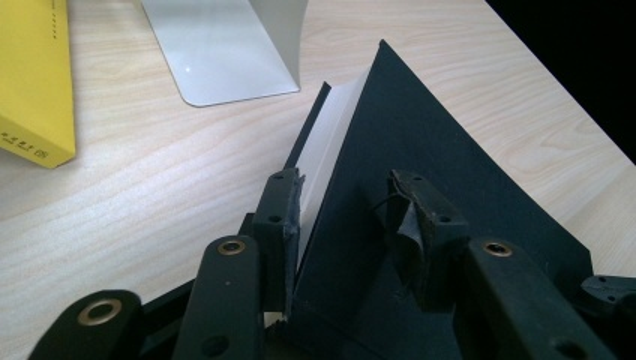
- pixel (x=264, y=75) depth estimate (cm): 24.0
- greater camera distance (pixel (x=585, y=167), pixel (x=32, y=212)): pixel (x=585, y=167)
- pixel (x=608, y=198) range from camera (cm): 33.4
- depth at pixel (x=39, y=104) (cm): 14.8
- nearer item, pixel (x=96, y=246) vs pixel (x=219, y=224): pixel (x=96, y=246)
